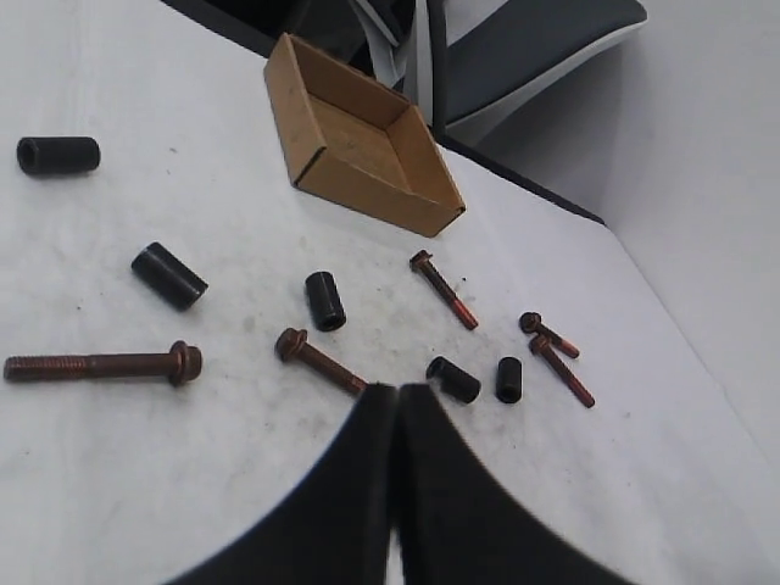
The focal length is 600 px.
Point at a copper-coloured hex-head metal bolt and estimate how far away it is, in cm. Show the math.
Pixel: (421, 265)
Opposite edges: (415, 255), (477, 321)
Span in pixels = √((477 - 415)² + (321 - 255)²) = 91 px
Real span ≈ 7.2 cm
Distance from the camera = focal length · real span / span in pixels = 600 · 7.2 / 91 = 47.5 cm
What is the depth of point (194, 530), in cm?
23.5
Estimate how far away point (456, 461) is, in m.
0.09
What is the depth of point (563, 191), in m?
1.05
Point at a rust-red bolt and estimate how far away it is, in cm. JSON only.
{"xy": [531, 319], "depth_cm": 52.2}
